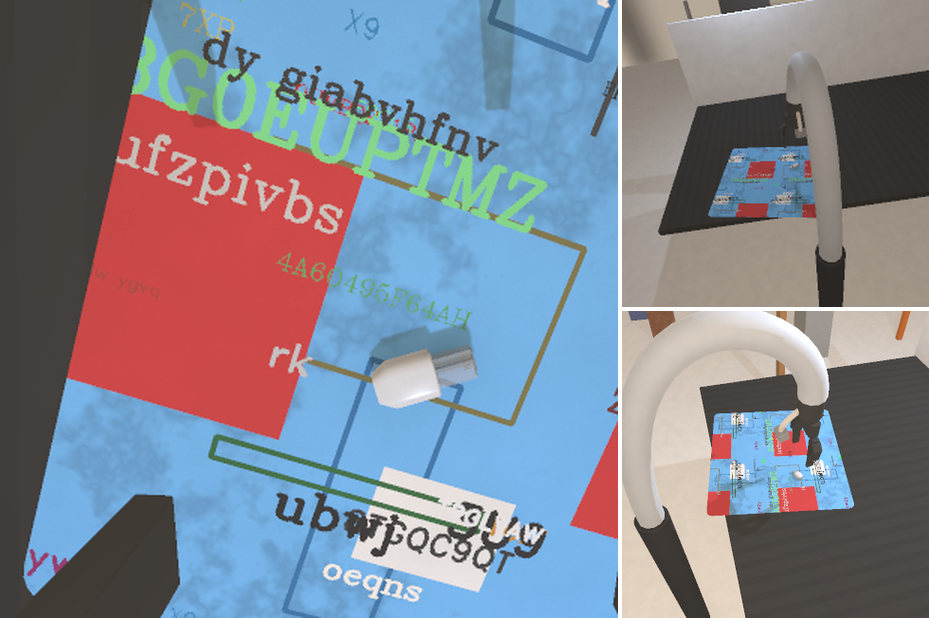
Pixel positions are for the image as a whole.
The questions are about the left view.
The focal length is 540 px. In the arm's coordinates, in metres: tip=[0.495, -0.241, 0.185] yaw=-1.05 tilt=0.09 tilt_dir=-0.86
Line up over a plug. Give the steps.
Plug: at (422, 375)
Where the gripper would land: (374, 376)
Offset right in the image: about 0.018 m
Offset up in the image: about 0.001 m
Image right, in the arm's axes = (cos(yaw), sin(yaw)) = (cos(-1.05), sin(-1.05)) = (0.498, -0.867)
Image up, in the arm's axes = (-sin(yaw), cos(yaw)) = (0.867, 0.498)
Move = offset right * image right + offset up * image up = 0.018 * (0.498, -0.867) + 0.001 * (0.867, 0.498) = (0.010, -0.015) m
Target = tip + move = (0.495, -0.241) + (0.010, -0.015) = (0.505, -0.256) m
Length of the move = sqrt(0.010^2 + (-0.015)^2) = 0.018 m
Lined up before the move (within 0.02 m)? 0.018 < 0.02, so yes
